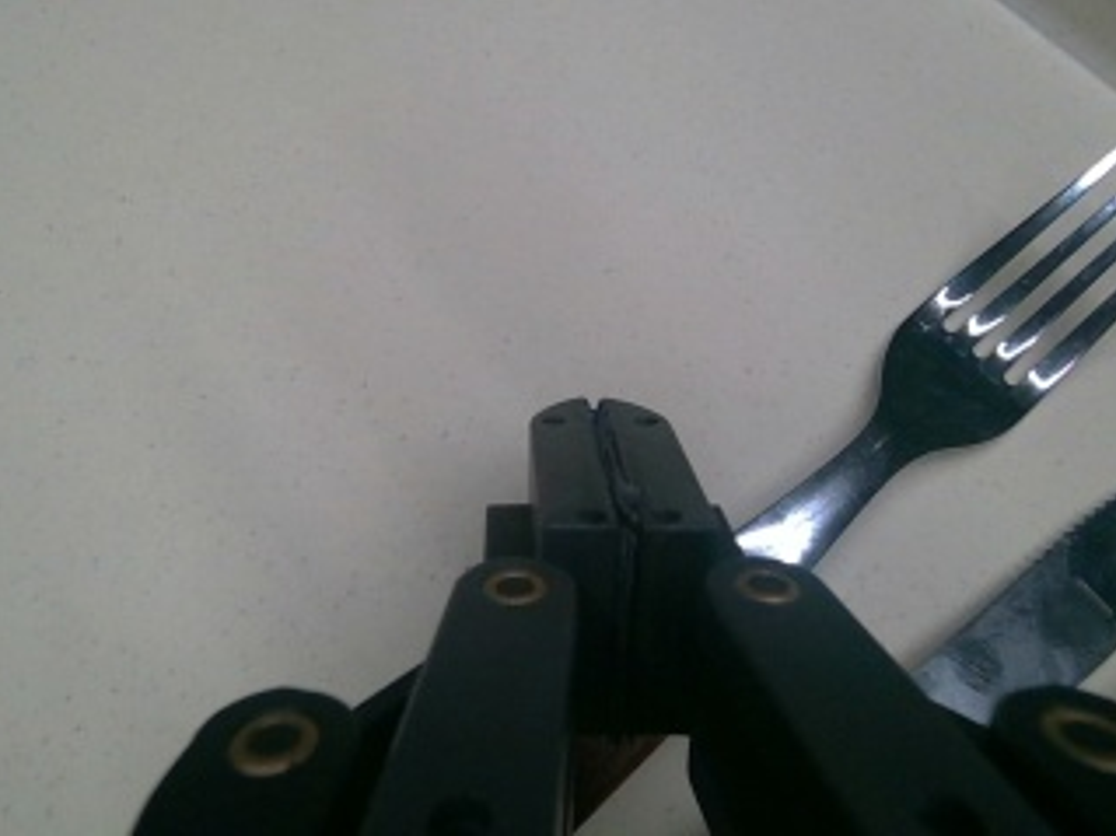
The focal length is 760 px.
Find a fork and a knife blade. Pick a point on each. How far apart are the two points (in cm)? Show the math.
Fork: at (967, 379), depth ≈ 12.4 cm
Knife blade: at (1051, 627), depth ≈ 10.7 cm
Difference across the image ≈ 3.6 cm
Depth difference = 12.4 − 10.7 = 1.7 cm
Distance = √(difference across the image² + depth difference²) = √(3.6² + 1.7²) = 4.0 cm
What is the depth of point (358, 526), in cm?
11.0
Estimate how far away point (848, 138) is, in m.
0.147
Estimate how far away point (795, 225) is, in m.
0.138
